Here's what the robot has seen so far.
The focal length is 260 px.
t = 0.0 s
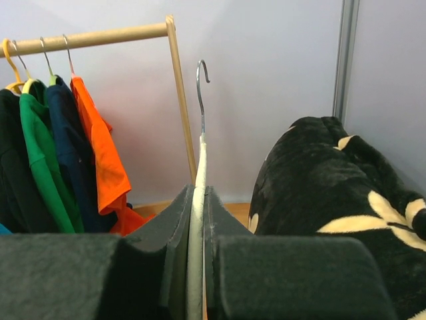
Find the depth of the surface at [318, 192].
~15.5 inches

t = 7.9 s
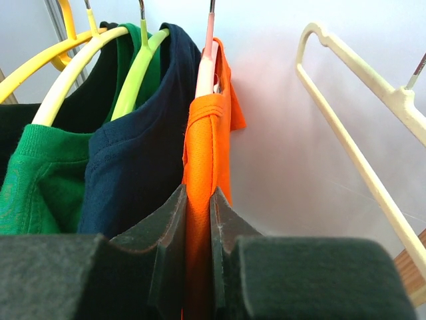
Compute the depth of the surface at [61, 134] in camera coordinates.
~6.4 inches

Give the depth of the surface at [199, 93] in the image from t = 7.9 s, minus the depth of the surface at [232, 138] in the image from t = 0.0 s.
-26.7 inches

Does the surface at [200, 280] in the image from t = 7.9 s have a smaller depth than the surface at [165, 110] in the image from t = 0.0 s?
yes

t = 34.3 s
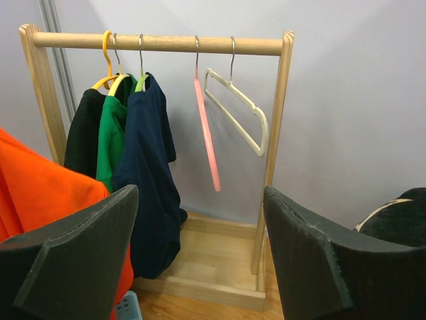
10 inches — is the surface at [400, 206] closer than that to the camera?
no

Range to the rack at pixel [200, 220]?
~31.9 inches

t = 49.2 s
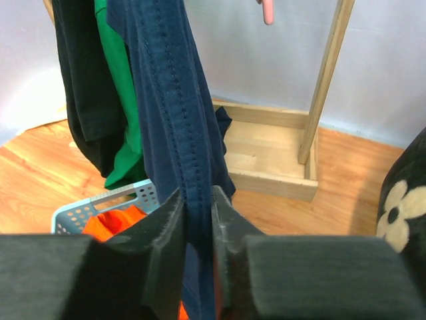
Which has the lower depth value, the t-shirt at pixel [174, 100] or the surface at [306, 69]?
the t-shirt at pixel [174, 100]

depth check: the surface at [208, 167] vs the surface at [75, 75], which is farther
the surface at [75, 75]

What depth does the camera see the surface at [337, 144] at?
~25.1 inches

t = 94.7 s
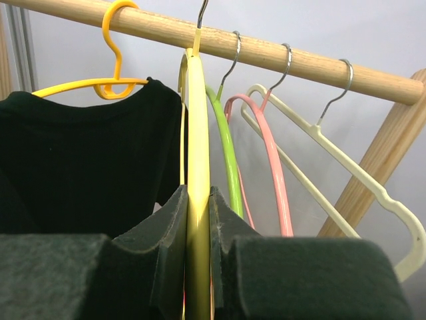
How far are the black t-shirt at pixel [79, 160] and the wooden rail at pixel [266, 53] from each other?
~9.6 inches

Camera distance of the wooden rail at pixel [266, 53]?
~10.9 inches

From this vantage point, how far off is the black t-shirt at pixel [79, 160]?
~12.0 inches

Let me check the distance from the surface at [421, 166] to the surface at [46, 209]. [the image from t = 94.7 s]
~23.6 inches

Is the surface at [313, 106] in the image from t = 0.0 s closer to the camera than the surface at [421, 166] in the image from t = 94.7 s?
no

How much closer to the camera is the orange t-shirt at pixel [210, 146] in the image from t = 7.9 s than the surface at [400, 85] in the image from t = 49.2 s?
16.7 inches

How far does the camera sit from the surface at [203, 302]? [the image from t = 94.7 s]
~3.8 inches

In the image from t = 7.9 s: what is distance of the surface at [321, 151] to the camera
~16.9 inches

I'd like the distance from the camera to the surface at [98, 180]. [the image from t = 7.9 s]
~5.5 inches

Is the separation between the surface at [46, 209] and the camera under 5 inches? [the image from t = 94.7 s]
no

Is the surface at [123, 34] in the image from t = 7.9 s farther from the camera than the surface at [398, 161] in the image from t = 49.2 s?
no

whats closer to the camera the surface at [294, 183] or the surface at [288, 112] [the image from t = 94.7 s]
the surface at [288, 112]

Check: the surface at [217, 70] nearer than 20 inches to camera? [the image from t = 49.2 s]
no

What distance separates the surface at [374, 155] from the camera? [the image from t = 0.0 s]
~16.0 inches

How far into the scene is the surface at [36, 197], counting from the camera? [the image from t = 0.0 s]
~17.2 inches

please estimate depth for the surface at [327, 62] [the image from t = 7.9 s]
~13.8 inches

